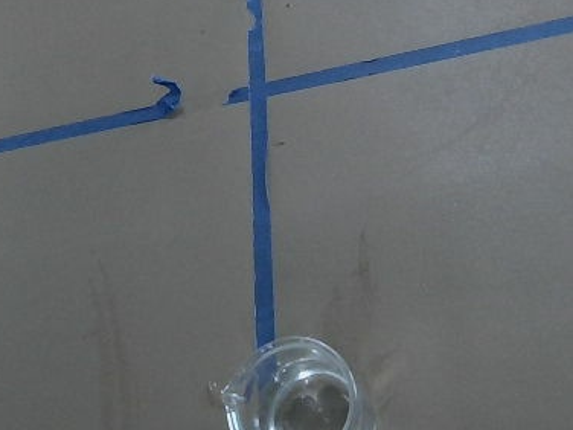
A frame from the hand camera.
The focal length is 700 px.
farther target (the spot at pixel (x=421, y=310), the spot at pixel (x=192, y=229)) = spot at pixel (x=192, y=229)
the spot at pixel (x=563, y=363) depth estimate (cm) = 29.9
line length the spot at pixel (x=439, y=240) to the spot at pixel (x=563, y=363) (cm) = 7.9
range to the spot at pixel (x=49, y=281) (cm) = 39.0
